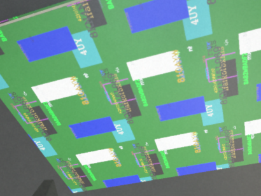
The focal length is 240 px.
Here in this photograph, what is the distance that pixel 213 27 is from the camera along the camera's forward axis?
0.146 meters

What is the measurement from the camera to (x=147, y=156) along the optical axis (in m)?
0.213

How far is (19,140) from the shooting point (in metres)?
0.249

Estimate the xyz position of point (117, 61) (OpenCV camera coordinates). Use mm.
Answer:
(-9, -24, 164)

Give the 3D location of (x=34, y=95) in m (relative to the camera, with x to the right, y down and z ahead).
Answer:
(-0.071, -0.002, 0.185)

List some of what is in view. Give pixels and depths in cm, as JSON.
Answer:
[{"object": "book", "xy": [181, 68], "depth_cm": 16.3}]

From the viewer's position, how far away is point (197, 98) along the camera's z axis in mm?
175

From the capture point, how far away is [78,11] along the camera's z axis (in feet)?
0.485

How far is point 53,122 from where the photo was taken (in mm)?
199

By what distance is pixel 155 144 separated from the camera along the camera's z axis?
0.204m

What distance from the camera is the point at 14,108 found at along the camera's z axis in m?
0.193
